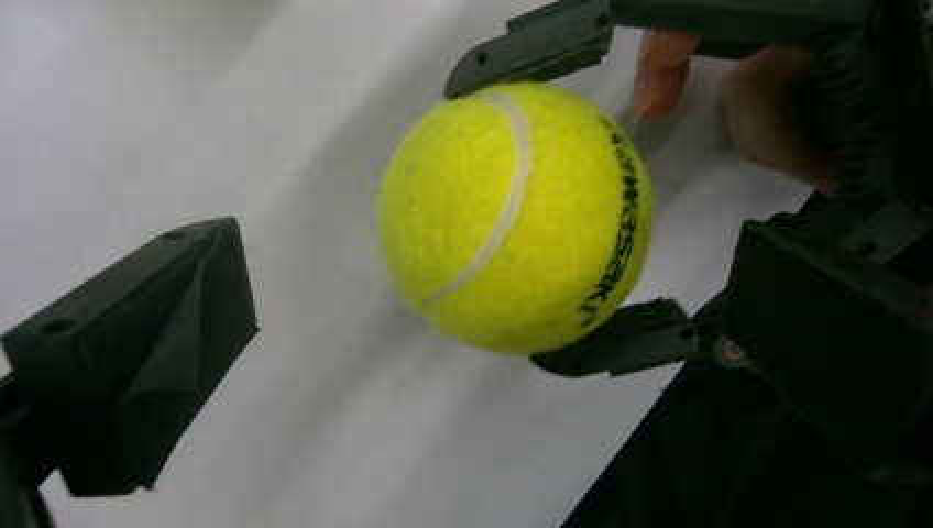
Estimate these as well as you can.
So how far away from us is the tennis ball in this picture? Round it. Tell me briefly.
Close to 4 inches.
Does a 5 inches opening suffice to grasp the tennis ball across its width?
yes
